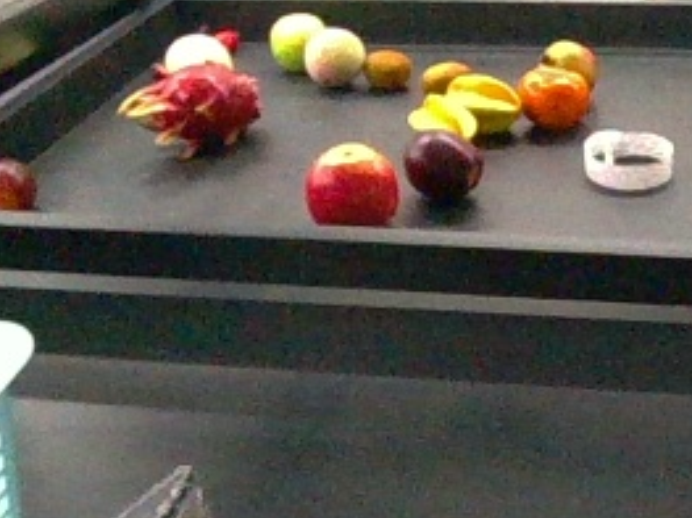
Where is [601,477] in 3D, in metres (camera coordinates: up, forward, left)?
(-0.157, 0.731, -0.182)

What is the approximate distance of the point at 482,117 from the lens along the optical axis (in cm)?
126.7

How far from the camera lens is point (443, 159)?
3.723ft

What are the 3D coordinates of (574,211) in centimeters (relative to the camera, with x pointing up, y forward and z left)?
(5.0, 108.1, -24.0)

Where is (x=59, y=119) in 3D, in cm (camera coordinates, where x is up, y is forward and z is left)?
(17.8, 141.6, 35.7)

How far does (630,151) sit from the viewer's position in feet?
3.78

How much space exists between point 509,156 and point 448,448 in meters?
0.53

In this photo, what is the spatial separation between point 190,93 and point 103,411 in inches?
20.95

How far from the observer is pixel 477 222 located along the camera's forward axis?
109.0 centimetres

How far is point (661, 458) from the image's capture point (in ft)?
2.42

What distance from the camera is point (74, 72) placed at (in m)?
1.45

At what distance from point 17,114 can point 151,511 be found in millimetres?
1312

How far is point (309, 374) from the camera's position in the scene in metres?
0.89

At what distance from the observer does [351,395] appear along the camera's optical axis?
85.4 centimetres

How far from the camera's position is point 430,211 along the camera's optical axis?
1118 mm
